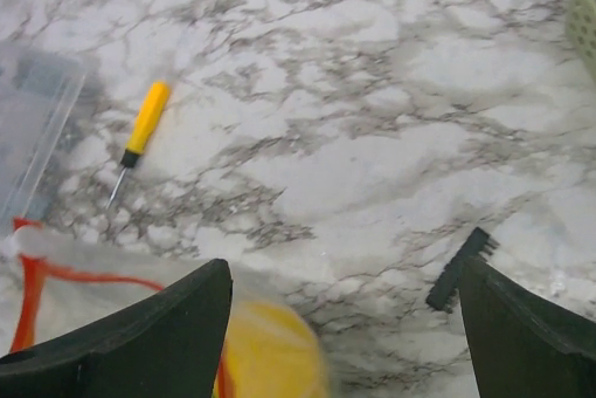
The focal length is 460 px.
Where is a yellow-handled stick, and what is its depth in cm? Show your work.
Position in the image: (157, 97)
Opposite edges: (111, 203), (163, 82)
Size in the image = sqrt((163 - 111)^2 + (203 - 82)^2) = 132 px
Actual size: about 14.1 cm
Distance = focal length * actual size / size in the image = 460 * 14.1 / 132 = 49.1 cm
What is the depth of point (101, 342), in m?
0.082
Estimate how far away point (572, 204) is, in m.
0.379
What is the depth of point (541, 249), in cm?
37.8
